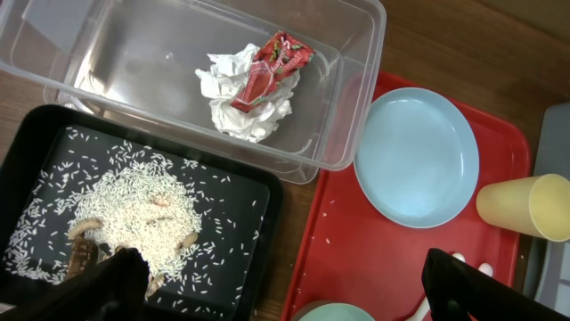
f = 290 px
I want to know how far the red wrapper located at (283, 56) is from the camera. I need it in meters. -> Roughly 0.345 meters.
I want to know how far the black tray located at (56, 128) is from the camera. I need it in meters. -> Roughly 0.310 meters.
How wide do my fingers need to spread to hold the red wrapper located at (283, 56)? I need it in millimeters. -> roughly 39 millimeters
